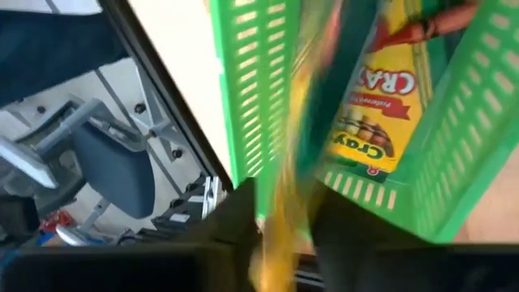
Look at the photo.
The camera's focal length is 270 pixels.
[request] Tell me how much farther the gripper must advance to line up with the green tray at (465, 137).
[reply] 0.7 cm
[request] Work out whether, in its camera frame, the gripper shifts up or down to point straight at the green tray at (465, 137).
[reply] Up
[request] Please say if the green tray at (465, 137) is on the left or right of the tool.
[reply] Right
